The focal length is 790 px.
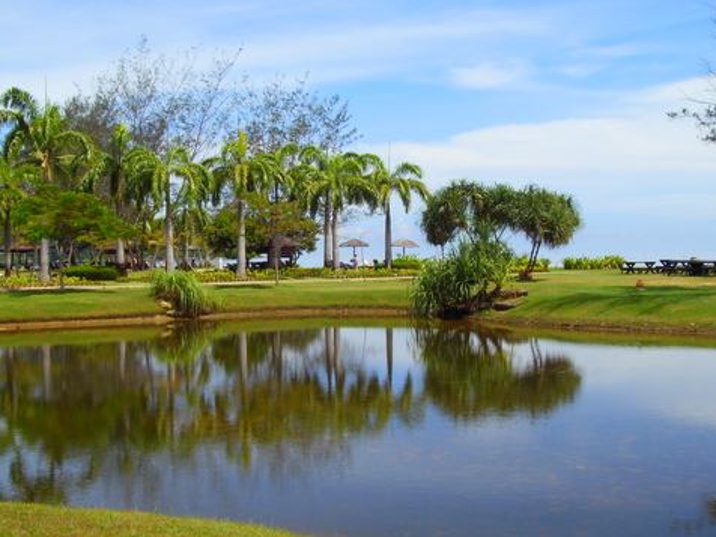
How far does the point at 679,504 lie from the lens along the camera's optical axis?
875 cm

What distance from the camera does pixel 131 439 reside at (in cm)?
1182

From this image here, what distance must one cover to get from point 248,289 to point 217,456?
25.9 meters

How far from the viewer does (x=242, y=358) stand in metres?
20.7

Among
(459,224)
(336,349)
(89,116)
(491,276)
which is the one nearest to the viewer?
(336,349)

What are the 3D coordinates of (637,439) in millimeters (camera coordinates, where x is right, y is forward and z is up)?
(4098, 11589, -2518)

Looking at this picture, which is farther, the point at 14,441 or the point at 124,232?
the point at 124,232

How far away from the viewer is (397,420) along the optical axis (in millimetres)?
13106

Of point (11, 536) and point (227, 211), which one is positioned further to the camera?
point (227, 211)

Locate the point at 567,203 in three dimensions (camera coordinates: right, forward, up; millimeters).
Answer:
(12495, 47136, 3850)

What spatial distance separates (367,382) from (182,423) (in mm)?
5050

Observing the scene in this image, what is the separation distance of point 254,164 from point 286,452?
117 ft

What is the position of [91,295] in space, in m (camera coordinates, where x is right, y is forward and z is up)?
(-10.78, 32.13, -1.09)

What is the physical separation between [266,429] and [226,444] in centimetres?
104

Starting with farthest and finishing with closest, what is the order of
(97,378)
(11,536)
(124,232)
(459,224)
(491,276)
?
1. (459,224)
2. (124,232)
3. (491,276)
4. (97,378)
5. (11,536)

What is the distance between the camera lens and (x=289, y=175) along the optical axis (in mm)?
53133

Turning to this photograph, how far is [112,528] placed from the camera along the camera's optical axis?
22.7ft

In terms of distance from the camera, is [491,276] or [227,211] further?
[227,211]

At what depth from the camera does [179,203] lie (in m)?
47.5

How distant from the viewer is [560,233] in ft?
137

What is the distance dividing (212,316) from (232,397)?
16.6m

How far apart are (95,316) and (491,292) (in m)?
14.8

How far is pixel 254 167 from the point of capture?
45390mm
